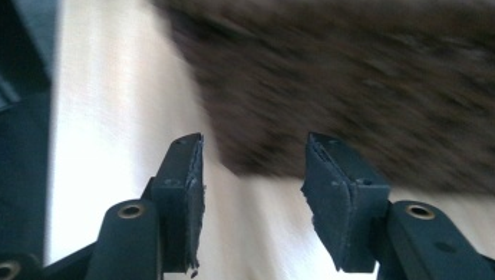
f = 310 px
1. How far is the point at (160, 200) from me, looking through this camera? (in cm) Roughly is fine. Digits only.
7
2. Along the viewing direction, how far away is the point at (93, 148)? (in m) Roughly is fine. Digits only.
0.18
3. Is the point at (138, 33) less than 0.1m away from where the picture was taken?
No.
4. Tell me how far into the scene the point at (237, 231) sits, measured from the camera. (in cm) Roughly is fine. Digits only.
16
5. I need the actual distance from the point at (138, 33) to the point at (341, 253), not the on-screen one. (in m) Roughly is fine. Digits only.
0.20
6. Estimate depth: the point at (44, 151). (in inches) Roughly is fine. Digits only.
10
